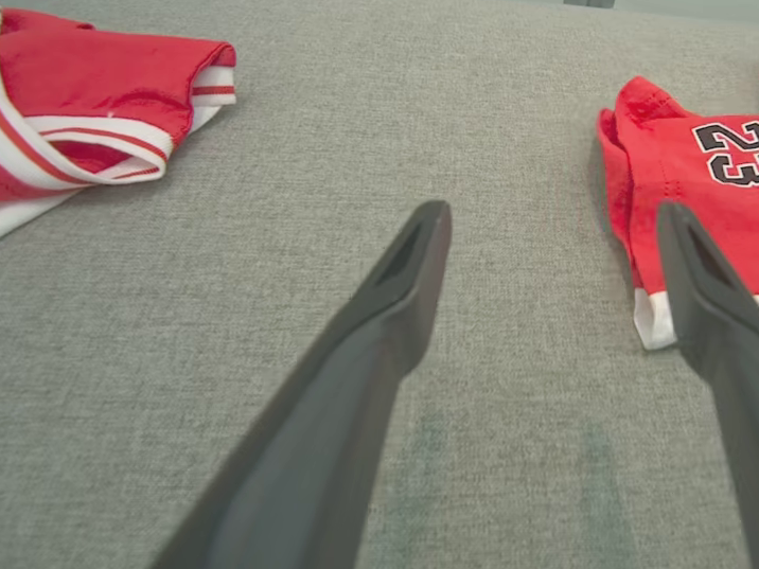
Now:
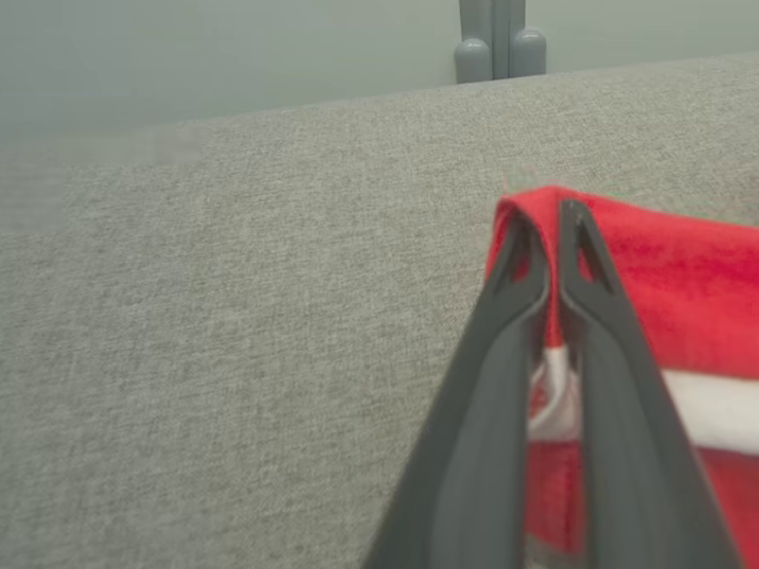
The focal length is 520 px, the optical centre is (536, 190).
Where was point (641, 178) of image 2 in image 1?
[691, 50]
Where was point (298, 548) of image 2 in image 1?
[497, 127]
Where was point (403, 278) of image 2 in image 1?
[546, 59]
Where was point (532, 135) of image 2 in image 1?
[624, 23]
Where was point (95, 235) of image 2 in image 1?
[370, 14]
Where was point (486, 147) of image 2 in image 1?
[594, 22]
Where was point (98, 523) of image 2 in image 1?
[400, 104]
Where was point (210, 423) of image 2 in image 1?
[450, 85]
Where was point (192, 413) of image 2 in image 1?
[440, 80]
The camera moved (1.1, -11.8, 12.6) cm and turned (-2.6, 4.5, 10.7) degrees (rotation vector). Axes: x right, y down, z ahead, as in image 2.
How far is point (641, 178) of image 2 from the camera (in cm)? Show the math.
Same point in image 1: (691, 50)
Lens distortion: small
With the camera's turn undone = (691, 50) rotated by (2.6, -4.5, -10.7) degrees = (619, 5)
Disparity in y = 5 - 178 = -173 px
Pixels from centre = 5 - 190 = -185 px
Depth = (focal length * move down - pixels from centre * move ahead) / disparity = (520 * (-11.8) - (-185) * 12.6) / (-173) = (-6136 - (-2331)) / (-173) = -3805 / (-173) = 22.0 cm
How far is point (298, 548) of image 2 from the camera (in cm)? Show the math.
Same point in image 1: (497, 127)
Lens distortion: too large to triangulate
Depth by eye ~ 11.6 cm
